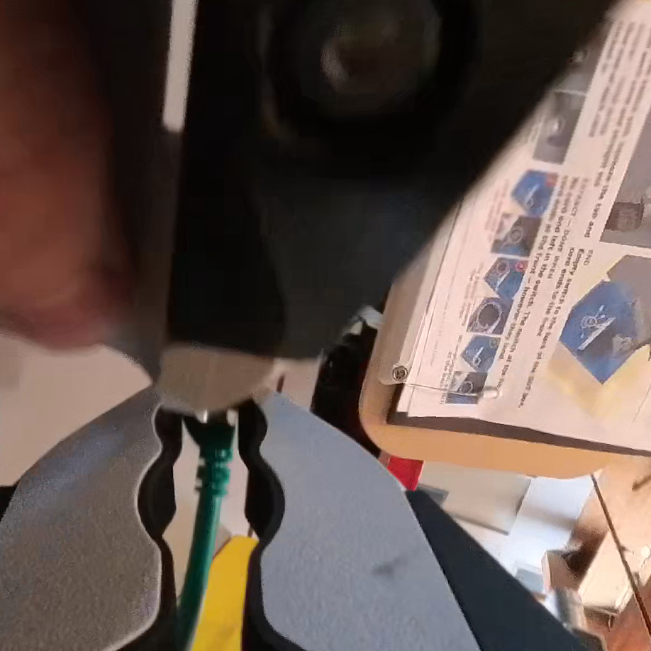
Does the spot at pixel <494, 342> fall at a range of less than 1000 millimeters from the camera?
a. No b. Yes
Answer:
b. Yes
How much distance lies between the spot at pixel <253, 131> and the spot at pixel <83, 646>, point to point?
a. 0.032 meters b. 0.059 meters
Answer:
b. 0.059 meters
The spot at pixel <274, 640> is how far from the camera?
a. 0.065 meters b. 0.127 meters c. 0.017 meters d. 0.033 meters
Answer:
a. 0.065 meters
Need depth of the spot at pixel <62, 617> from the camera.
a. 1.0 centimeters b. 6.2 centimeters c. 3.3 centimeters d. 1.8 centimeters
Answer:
b. 6.2 centimeters
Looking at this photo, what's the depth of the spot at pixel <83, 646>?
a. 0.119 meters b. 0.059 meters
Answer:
b. 0.059 meters
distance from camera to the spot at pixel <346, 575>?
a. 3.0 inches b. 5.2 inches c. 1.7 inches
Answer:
a. 3.0 inches
